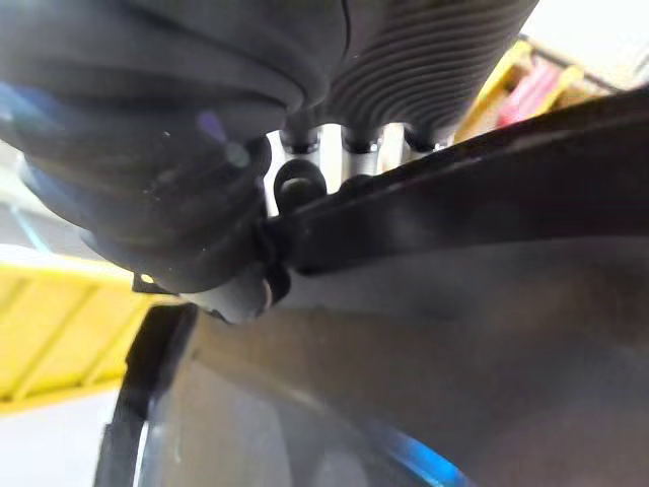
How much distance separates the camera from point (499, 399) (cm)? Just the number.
6.2
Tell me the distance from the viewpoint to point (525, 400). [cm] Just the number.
6.0
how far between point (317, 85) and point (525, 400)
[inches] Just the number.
2.8
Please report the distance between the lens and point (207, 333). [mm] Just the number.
121
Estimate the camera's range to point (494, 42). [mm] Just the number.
59
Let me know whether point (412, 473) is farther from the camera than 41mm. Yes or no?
yes
